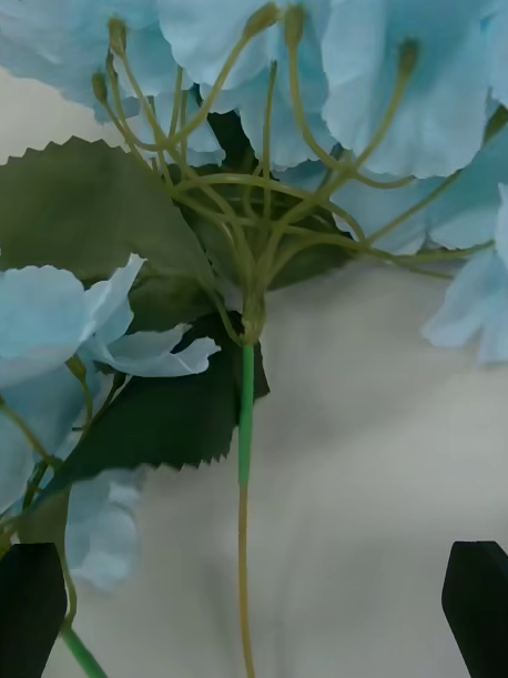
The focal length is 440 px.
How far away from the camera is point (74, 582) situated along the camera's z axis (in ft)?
0.644

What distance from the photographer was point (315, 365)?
157 millimetres

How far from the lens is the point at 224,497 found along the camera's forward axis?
172 millimetres

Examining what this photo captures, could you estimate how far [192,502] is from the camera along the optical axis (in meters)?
0.176

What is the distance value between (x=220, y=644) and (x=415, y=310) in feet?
0.513

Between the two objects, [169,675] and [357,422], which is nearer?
[357,422]

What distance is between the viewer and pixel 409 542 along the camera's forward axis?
0.507 ft

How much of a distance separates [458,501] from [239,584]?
9.1 cm

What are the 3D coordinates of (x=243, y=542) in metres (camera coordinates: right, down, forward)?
(-0.004, 0.080, 0.172)

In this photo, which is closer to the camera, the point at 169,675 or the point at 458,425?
the point at 458,425

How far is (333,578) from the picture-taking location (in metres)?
0.163

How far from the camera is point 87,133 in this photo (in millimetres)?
171

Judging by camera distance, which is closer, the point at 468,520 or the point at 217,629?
the point at 468,520

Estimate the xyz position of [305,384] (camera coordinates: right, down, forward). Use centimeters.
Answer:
(1.9, 1.6, 15.8)

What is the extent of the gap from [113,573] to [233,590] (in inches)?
2.20

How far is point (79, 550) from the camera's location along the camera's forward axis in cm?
18.8

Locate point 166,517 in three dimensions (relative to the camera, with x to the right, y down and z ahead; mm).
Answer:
(-36, 74, 180)

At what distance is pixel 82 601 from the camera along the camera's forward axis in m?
0.197

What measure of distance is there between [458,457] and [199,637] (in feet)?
0.430

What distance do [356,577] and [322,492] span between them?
1.35 inches
